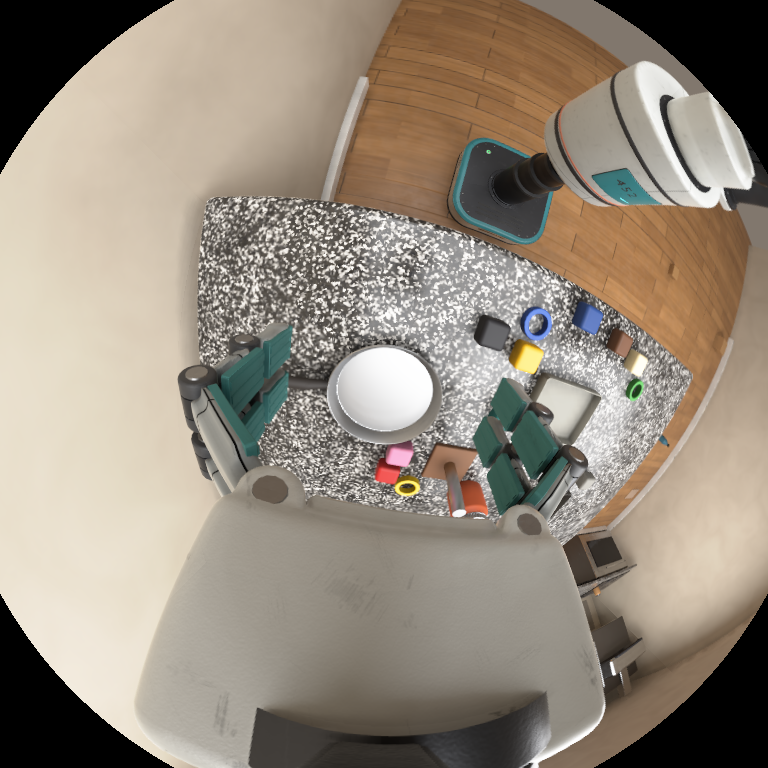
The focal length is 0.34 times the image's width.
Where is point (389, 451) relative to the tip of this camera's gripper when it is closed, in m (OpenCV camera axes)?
(0.006, 0.129, 0.352)

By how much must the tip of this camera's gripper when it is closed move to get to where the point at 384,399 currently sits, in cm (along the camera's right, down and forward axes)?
(-0.4, 2.6, 33.0)

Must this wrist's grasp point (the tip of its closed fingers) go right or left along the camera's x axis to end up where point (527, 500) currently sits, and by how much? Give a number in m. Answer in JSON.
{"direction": "right", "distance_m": 0.040}

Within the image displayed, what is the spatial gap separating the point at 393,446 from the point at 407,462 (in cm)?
4.8

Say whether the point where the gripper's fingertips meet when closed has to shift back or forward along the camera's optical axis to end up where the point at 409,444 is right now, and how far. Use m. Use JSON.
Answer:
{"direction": "forward", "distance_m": 0.364}

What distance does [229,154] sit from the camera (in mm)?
336

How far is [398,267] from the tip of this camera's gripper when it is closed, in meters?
0.287

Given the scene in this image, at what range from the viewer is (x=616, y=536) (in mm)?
2388

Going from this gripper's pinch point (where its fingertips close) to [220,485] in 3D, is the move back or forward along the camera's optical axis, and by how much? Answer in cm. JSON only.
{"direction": "back", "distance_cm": 7.2}

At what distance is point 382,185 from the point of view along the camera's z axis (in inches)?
40.83

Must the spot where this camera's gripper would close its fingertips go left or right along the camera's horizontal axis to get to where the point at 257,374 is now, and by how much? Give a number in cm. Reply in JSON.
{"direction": "left", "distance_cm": 5.7}

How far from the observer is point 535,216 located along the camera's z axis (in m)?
0.895

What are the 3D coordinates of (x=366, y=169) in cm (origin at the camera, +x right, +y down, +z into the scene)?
(-8.6, -105.5, 99.5)

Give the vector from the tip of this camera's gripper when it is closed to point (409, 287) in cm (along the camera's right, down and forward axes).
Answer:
(3.5, -15.1, 23.9)

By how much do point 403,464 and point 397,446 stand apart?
4.4cm

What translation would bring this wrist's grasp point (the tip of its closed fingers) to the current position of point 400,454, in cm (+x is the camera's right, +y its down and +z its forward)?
(2.7, 13.4, 34.9)

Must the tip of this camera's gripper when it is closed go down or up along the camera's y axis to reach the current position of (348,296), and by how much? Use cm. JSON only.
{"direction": "up", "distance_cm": 14.0}

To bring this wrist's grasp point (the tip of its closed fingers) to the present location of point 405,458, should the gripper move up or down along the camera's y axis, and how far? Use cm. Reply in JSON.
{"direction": "down", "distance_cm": 14.4}

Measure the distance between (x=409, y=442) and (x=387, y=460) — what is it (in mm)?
57

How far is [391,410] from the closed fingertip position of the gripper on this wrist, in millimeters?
344
